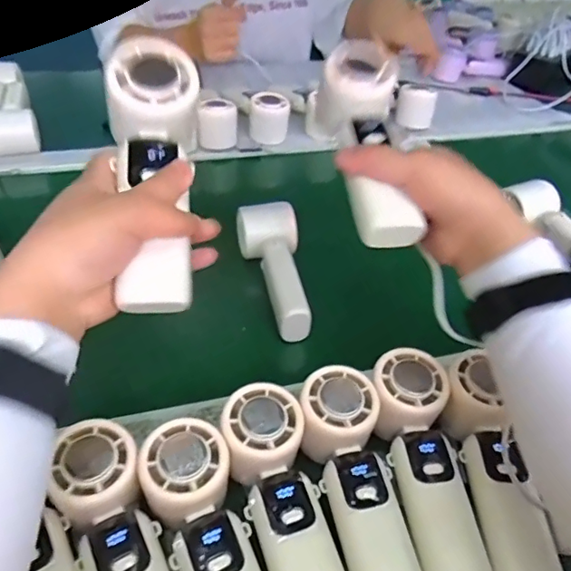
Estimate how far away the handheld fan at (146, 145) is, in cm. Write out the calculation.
Edges: (151, 36), (151, 313)
True size ≈ 16.9 cm
Size in pixels = 313 - 36 = 277 px
Focal length ≈ 540 px
Depth = focal length × true size / size in pixels = 540 × 16.9 / 277 = 32.9 cm
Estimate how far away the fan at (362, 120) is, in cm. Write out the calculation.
Edges: (346, 40), (384, 249)
True size ≈ 15.4 cm
Size in pixels = √((384 - 346)² + (249 - 40)²) = 212 px
Depth = focal length × true size / size in pixels = 540 × 15.4 / 212 = 39.2 cm
